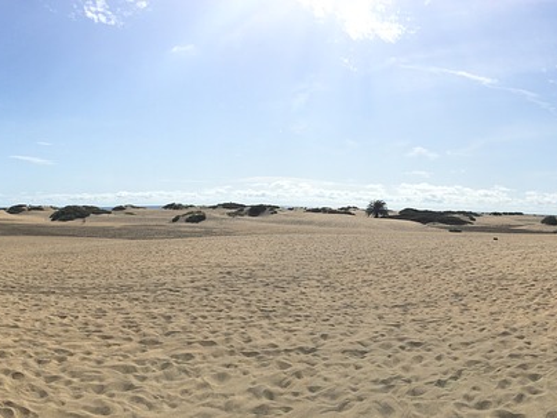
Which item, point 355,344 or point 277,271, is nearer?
point 355,344

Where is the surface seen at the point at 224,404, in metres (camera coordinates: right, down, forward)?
(-0.64, 2.21, 8.24)

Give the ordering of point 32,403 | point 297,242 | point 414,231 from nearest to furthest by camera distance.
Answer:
point 32,403
point 297,242
point 414,231

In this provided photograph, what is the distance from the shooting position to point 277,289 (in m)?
15.9

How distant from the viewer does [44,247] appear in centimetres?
2528

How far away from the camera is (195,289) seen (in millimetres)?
15725

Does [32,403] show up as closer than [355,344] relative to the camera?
Yes

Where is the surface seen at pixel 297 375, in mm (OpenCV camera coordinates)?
(205, 2122, 9371)

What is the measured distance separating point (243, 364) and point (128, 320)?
3.33 metres

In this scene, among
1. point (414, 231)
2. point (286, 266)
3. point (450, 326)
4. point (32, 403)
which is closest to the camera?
point (32, 403)

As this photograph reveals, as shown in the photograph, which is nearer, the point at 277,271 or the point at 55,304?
the point at 55,304

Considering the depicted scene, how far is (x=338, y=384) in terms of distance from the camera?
9.06 metres

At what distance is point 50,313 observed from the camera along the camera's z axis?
12795 mm

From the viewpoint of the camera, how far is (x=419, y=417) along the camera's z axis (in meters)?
7.95

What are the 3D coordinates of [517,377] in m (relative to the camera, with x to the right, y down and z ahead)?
(2.92, 2.08, 9.31)

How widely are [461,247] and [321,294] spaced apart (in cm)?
919

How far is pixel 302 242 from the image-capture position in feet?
84.3

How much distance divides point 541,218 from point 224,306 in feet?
170

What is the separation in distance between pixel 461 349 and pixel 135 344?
4714mm

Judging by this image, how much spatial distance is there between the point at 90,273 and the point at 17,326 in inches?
257

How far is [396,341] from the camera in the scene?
36.8ft

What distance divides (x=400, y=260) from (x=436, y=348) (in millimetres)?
9681

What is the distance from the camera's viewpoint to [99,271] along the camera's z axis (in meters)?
18.6
